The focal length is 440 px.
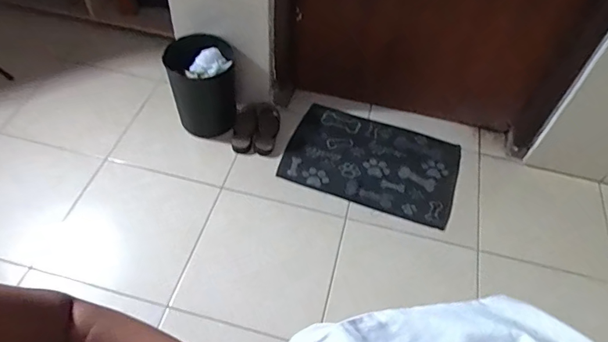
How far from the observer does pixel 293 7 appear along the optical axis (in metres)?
1.474

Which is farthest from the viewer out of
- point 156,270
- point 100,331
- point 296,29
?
point 296,29

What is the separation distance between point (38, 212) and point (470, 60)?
1554 millimetres

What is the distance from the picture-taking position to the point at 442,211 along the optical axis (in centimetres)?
140.4

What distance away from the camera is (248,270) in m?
1.285

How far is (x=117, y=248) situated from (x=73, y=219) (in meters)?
0.212

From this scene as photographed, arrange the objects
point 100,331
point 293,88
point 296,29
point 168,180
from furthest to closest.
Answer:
point 293,88 > point 296,29 > point 168,180 > point 100,331

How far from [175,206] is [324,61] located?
0.781 m

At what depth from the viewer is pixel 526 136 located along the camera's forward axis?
154.1 centimetres

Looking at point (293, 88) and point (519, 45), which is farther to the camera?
point (293, 88)

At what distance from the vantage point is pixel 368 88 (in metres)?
1.780

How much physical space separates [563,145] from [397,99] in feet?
2.026

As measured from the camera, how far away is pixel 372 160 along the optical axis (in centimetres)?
151.3

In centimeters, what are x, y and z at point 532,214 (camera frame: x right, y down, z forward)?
(76.4, 14.7, 148.6)

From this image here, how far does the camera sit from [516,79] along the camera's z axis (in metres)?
1.511

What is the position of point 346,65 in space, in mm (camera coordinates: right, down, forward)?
(165, -408, 1719)

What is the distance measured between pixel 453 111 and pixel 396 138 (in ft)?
0.909

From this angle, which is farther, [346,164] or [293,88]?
[293,88]

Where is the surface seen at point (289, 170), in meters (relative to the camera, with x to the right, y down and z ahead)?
(-0.049, -0.001, 1.459)

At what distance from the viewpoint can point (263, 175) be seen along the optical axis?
1.452 meters

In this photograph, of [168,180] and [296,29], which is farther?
[296,29]

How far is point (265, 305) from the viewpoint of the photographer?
1.209 m

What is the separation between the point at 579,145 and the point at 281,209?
98.4 cm
